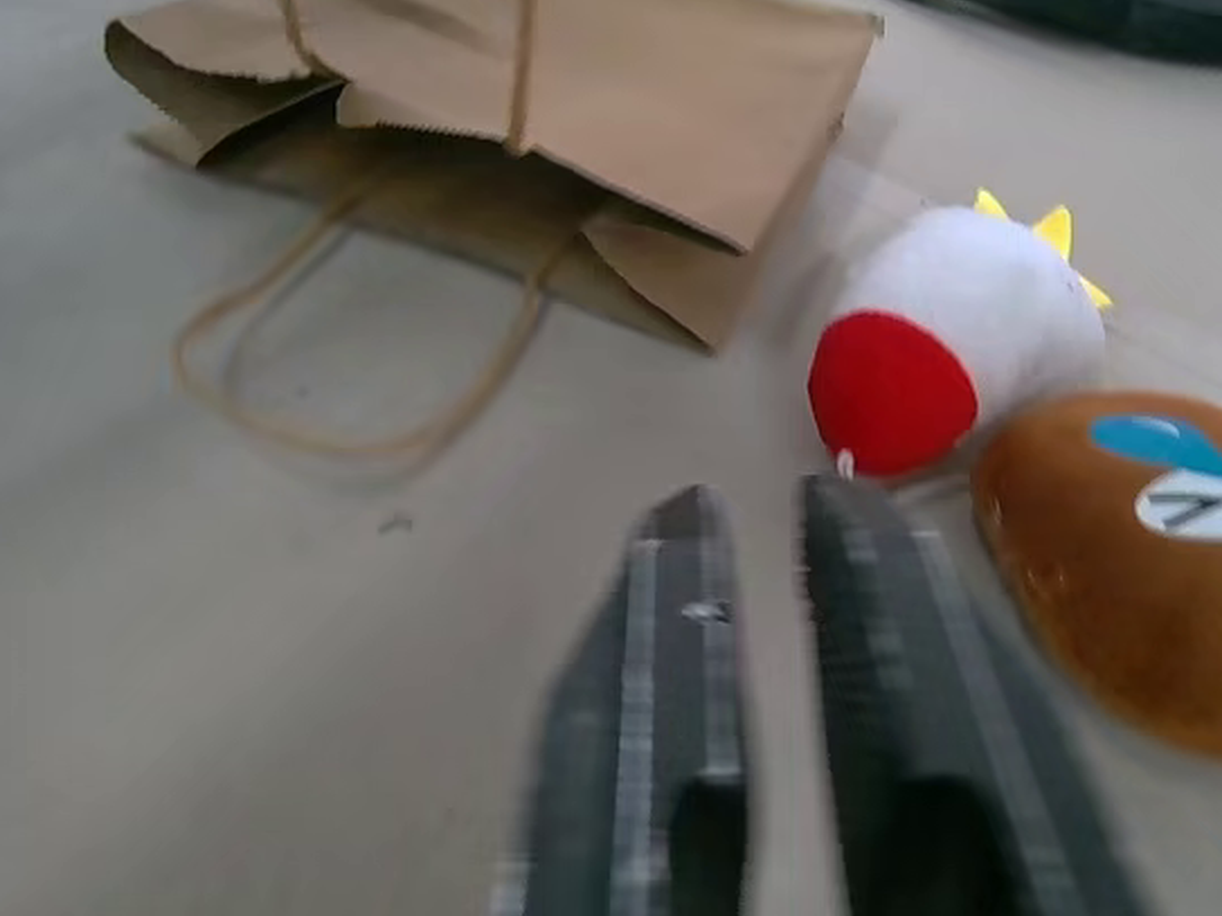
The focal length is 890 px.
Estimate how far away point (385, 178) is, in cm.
30.2
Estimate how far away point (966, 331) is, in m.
0.231
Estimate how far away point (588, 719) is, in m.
0.063
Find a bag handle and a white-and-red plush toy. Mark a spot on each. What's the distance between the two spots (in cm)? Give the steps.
Bag handle: pixel (444, 428), depth ≈ 24.3 cm
White-and-red plush toy: pixel (968, 320), depth ≈ 23.3 cm
Offset across the image ≈ 14.3 cm
Depth offset = 24.3 − 23.3 = 1.0 cm
Total distance = √(offset across the image² + depth offset²) = √(14.3² + 1.0²) = 14.3 cm
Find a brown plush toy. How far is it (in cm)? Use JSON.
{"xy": [1169, 559], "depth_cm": 19.4}
